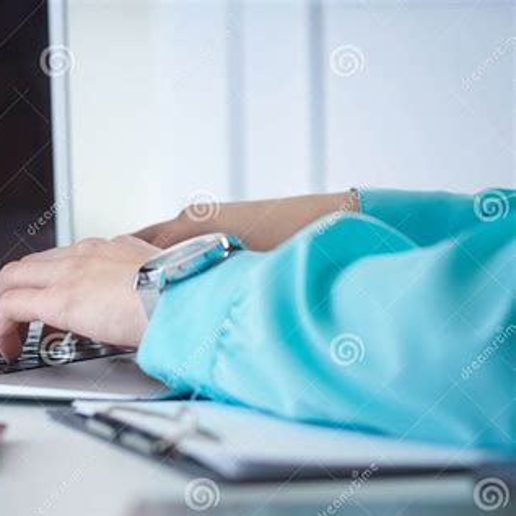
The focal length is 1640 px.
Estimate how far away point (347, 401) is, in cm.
94.8
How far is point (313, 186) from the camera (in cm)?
133.0
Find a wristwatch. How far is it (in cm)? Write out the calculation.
Location: (181, 264)
Opposite edges: (137, 290), (233, 236)
Apparent size = sqrt((233 - 137)**2 + (290 - 236)**2) = 110 px
Actual size ~ 7.0 cm
Depth = focal length * actual size / apparent size = 1640 * 7.0 / 110 = 104.4 cm
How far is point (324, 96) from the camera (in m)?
1.28
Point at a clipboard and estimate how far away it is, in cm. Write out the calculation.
Location: (238, 463)
Opposite edges: (49, 414), (495, 459)
Apparent size = sqrt((495 - 49)**2 + (459 - 414)**2) = 448 px
Actual size ~ 24.6 cm
Depth = focal length * actual size / apparent size = 1640 * 24.6 / 448 = 90.1 cm
